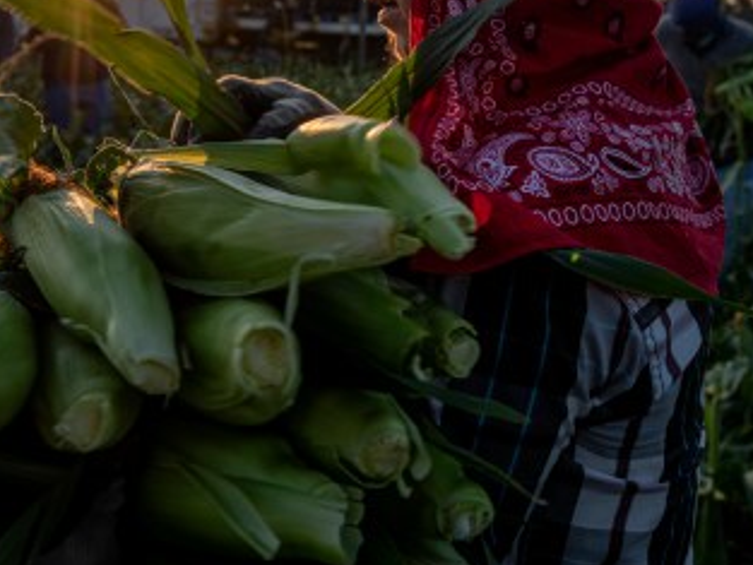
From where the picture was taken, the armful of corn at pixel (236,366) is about 0.86 m away.
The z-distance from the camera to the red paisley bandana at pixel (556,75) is 1.31 m.
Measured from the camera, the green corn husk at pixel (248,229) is 0.90 m away.
